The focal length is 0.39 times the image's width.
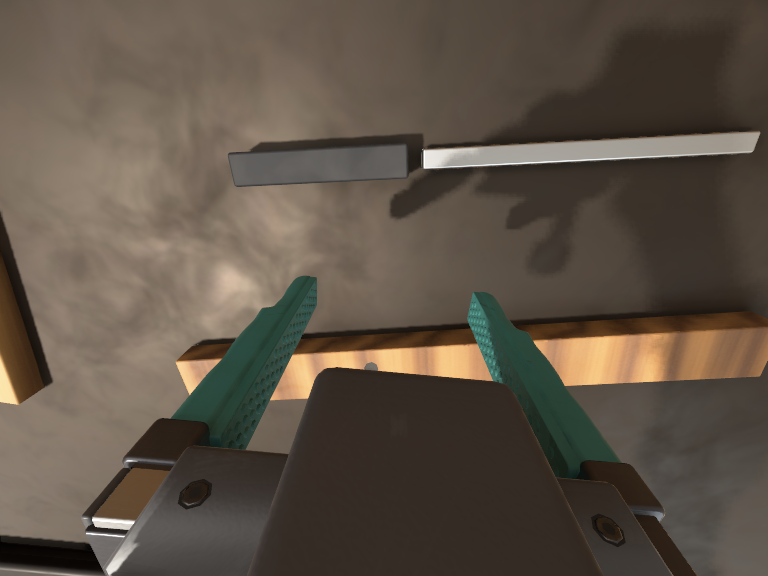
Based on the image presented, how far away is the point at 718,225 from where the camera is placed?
0.243 m

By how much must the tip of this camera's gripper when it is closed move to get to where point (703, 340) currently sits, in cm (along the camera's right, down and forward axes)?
(25.1, 3.7, 8.5)

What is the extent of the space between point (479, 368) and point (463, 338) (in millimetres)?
29

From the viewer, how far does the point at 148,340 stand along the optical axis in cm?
30.4

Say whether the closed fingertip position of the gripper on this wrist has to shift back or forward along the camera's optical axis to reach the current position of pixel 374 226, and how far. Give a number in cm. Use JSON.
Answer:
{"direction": "forward", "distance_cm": 8.4}

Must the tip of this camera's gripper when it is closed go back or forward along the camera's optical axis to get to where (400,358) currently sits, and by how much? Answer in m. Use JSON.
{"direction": "forward", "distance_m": 0.102}

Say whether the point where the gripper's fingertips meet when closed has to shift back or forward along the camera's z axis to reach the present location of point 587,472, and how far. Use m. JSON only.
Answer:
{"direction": "back", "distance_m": 0.096}

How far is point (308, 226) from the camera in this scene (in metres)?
0.254

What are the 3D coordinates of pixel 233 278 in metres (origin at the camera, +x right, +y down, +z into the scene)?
(-0.130, -0.008, 0.275)

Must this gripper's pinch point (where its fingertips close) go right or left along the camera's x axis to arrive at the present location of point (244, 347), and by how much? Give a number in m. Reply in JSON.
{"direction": "left", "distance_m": 0.051}

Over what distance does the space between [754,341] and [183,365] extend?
0.475 meters

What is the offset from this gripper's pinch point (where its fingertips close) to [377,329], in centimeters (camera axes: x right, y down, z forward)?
(-1.1, 3.3, 12.2)

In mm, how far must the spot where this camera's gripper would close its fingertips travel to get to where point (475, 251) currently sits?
118

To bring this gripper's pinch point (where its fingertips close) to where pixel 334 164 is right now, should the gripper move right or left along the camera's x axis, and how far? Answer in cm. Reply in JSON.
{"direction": "left", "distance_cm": 3.8}

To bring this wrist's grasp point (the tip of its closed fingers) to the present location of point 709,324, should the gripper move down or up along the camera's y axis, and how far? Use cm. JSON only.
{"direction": "down", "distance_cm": 2.4}

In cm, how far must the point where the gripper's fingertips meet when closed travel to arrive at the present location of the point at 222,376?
9.5

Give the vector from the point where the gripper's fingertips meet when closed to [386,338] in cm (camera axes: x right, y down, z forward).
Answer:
(-0.3, 4.0, 11.4)

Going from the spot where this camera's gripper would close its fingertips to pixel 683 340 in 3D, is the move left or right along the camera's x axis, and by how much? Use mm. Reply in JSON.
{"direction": "right", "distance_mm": 235}

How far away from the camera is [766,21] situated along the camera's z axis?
194 mm
